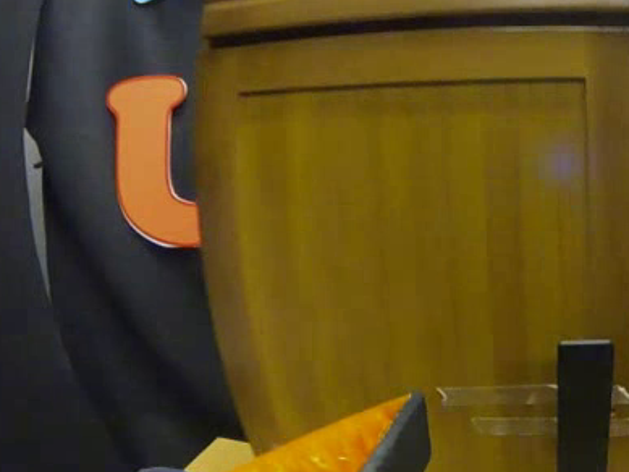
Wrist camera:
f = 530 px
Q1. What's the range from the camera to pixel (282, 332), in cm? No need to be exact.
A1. 33

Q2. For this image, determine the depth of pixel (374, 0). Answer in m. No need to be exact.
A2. 0.27

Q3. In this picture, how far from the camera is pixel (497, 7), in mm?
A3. 239

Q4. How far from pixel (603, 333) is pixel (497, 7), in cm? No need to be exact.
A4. 22

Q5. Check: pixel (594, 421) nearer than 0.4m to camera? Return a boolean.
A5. true

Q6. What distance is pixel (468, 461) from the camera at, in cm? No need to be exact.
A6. 31

